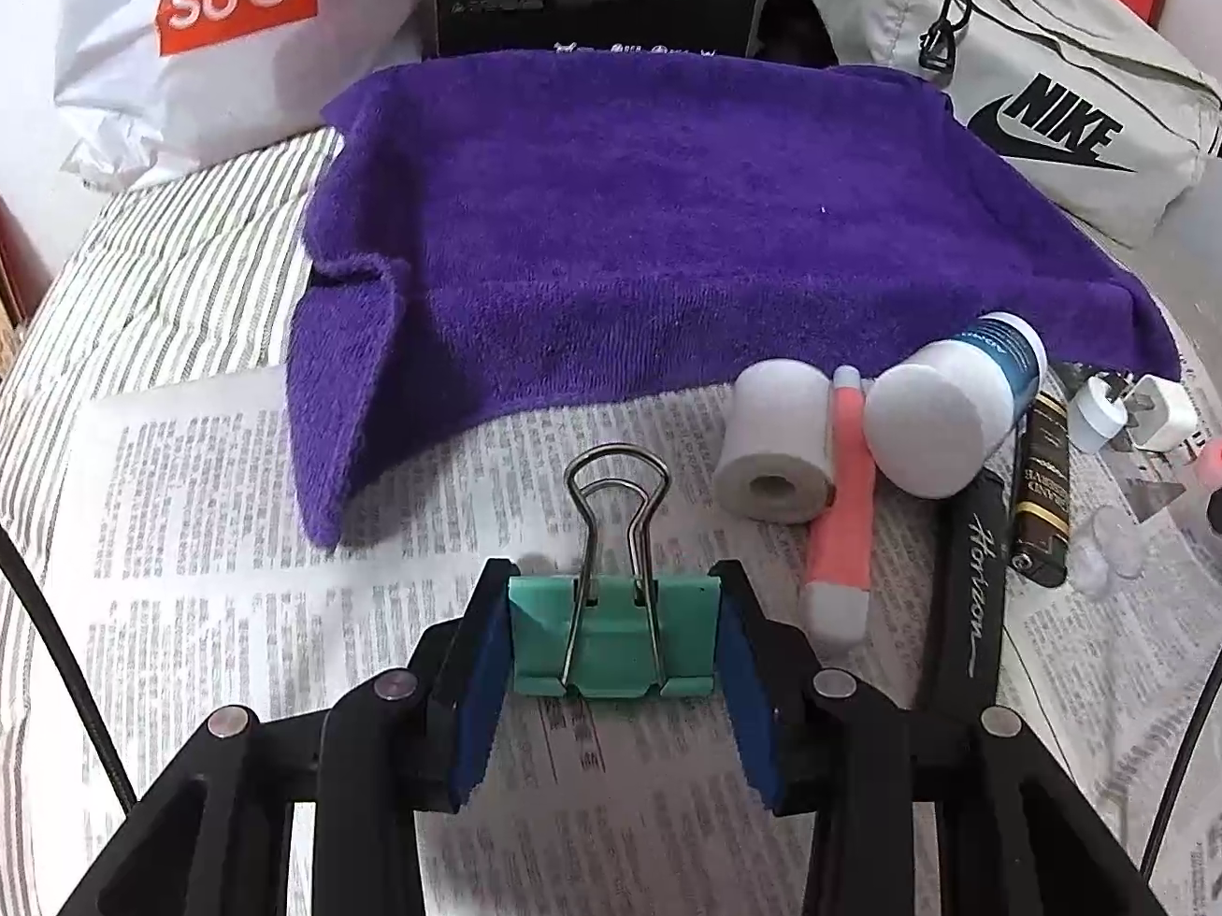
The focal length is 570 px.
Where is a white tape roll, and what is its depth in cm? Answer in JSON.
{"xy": [774, 470], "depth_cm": 12.6}
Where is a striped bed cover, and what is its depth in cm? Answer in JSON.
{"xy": [188, 276], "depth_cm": 18.8}
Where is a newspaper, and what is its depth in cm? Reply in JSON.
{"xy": [613, 853], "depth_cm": 9.1}
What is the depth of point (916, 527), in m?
0.143
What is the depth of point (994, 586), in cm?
12.0
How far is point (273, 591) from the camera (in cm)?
11.7
